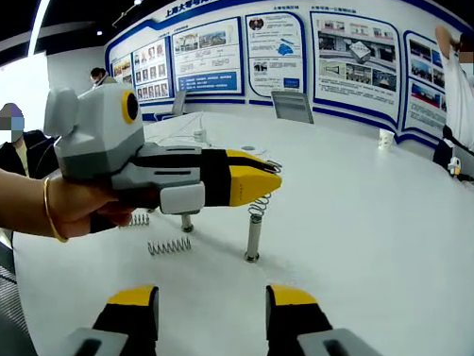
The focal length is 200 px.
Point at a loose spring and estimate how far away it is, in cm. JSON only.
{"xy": [168, 245], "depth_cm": 23.1}
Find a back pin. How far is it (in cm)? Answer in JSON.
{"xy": [186, 223], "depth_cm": 25.4}
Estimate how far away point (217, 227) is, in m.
0.27
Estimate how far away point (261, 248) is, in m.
0.23
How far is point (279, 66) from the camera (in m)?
1.75
